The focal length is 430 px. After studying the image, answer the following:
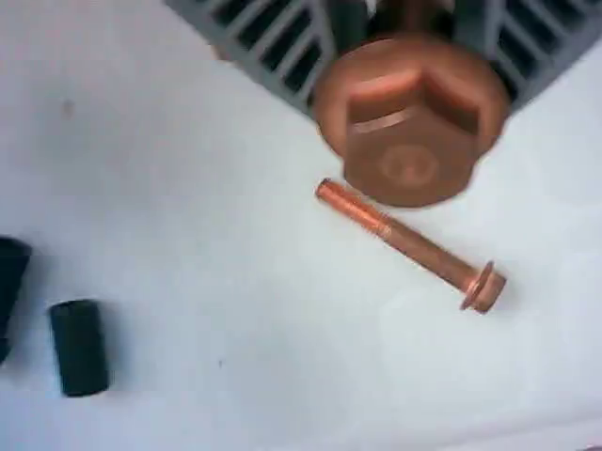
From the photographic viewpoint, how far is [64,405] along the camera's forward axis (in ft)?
0.92
